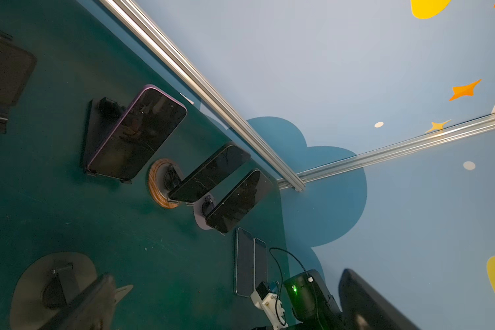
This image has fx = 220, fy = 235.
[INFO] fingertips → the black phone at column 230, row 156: 0.265 meters
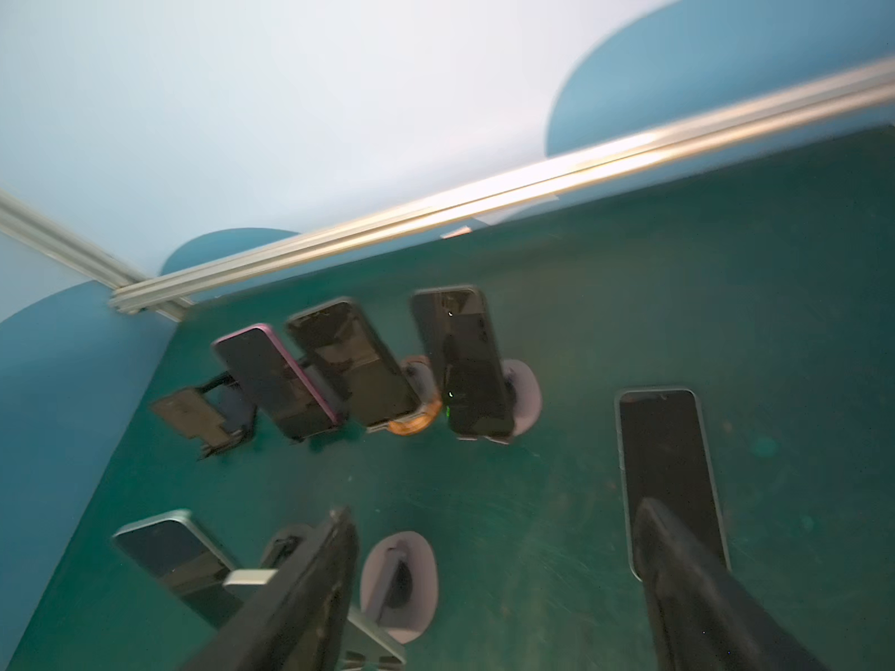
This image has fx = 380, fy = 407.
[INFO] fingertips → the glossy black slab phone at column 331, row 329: 0.294 meters
